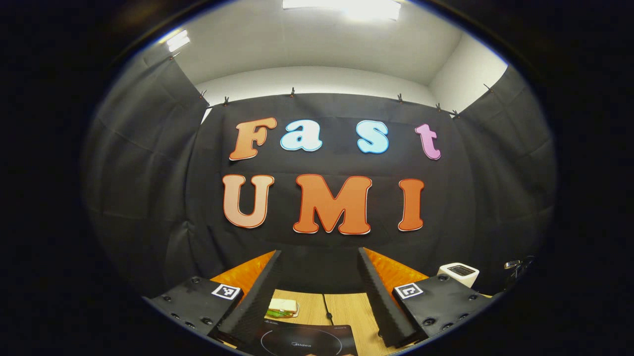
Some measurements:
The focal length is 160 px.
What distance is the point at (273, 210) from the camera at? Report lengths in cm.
64.9 cm
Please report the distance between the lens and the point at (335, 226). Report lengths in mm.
613 mm
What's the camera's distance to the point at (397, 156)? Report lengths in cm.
66.9 cm
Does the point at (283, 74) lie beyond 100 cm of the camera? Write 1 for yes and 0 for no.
1
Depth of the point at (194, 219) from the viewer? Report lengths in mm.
618 mm
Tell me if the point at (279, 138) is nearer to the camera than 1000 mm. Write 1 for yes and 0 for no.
1
